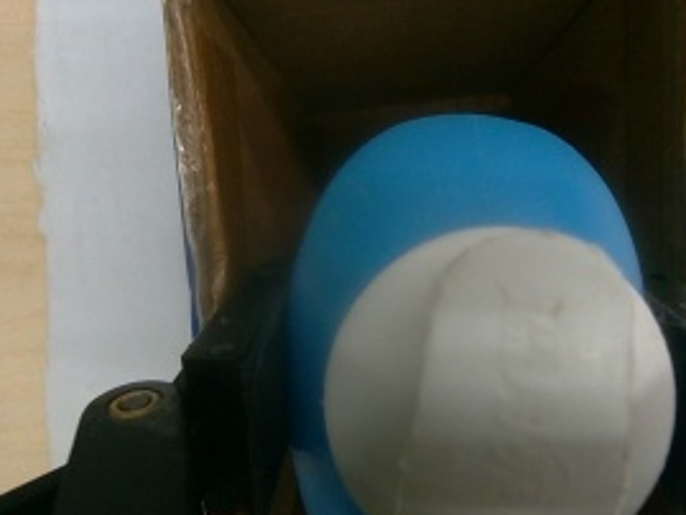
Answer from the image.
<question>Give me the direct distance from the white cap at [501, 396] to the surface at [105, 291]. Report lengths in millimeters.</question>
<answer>roughly 271 mm</answer>
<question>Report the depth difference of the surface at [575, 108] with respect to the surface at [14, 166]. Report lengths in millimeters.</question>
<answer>roughly -141 mm</answer>
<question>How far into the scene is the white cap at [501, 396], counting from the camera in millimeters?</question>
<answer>roughly 56 mm</answer>
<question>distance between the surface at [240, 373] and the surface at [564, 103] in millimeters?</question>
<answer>roughly 145 mm</answer>
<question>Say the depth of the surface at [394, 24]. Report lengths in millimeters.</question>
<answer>roughly 152 mm</answer>
